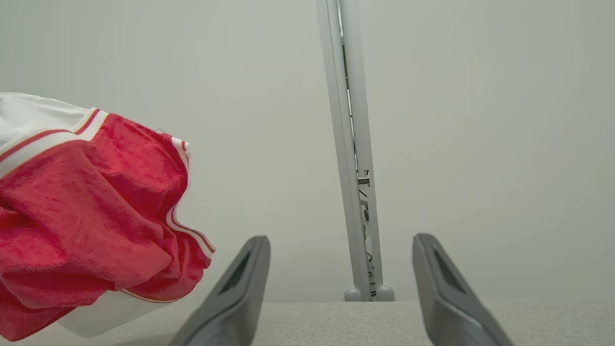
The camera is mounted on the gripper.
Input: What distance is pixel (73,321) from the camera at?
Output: Approx. 0.307m.
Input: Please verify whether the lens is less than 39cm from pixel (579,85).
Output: No.
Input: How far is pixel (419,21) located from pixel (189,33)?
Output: Approx. 0.440m.
